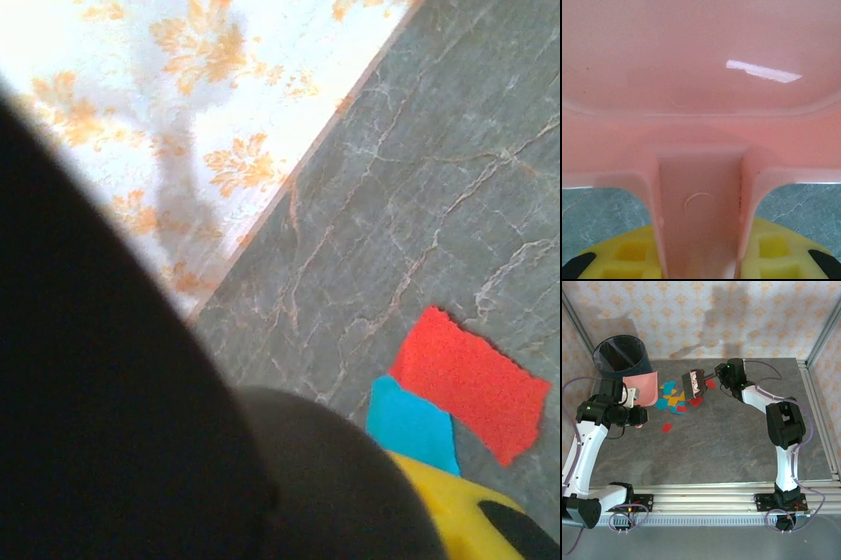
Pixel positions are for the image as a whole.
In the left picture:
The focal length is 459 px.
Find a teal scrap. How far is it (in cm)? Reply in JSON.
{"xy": [409, 422], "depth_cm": 22.5}
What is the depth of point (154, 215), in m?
0.346
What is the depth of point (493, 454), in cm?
19.0
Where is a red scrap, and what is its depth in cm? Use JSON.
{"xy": [468, 381], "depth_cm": 20.1}
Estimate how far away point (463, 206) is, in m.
0.213
